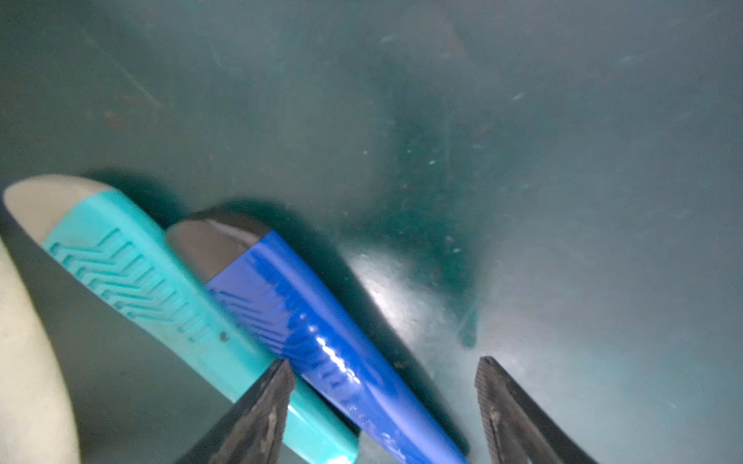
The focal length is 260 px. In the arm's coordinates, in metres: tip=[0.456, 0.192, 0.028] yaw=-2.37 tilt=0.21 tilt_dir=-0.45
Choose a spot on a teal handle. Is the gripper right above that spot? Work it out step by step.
Teal handle: at (106, 242)
Where the gripper would land: (386, 376)
Error right in the picture ≈ -0.090 m
Error up in the picture ≈ 0.048 m
Picture right, in the arm's axes = (cos(yaw), sin(yaw)) = (cos(-2.37), sin(-2.37)) = (-0.717, -0.697)
Picture up, in the arm's axes = (-sin(yaw), cos(yaw)) = (0.697, -0.717)
Move = error right × picture right + error up × picture up = -0.090 × (-0.717, -0.697) + 0.048 × (0.697, -0.717) = (0.098, 0.028) m
Goal = tip + move = (0.456, 0.192) + (0.098, 0.028) = (0.554, 0.220) m
Distance to move = √(0.098² + 0.028²) = 0.102 m
Lined up (within 0.02 m)? 0.102 ≥ 0.02, so no
